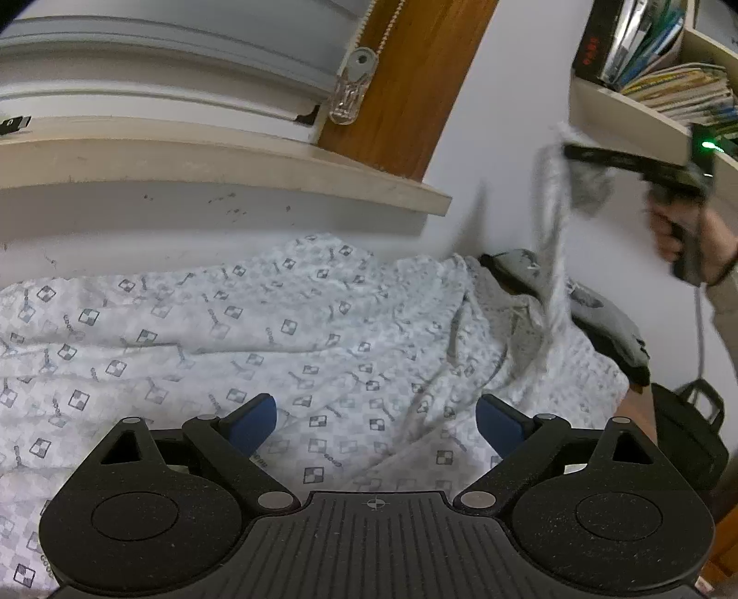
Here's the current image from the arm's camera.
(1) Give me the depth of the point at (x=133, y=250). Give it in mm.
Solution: 208 mm
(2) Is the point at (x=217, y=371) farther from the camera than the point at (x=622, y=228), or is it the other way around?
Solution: the point at (x=622, y=228)
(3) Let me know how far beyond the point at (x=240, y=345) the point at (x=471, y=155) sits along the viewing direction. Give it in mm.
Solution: 242 mm
